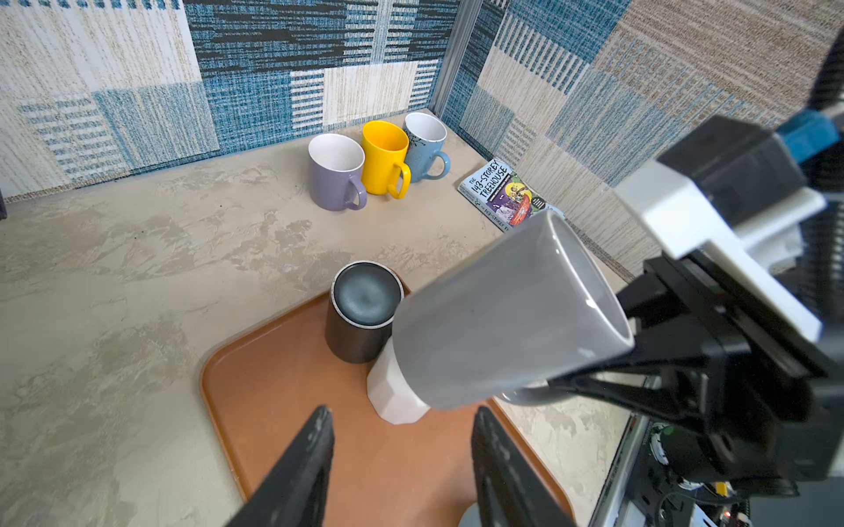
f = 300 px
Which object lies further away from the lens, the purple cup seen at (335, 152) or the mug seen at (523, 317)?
The purple cup

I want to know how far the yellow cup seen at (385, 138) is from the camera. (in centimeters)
53.8 cm

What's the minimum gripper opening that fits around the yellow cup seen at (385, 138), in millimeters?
65 mm

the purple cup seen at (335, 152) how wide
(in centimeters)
8.0 cm

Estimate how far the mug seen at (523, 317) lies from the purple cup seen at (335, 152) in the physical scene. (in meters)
0.441 m

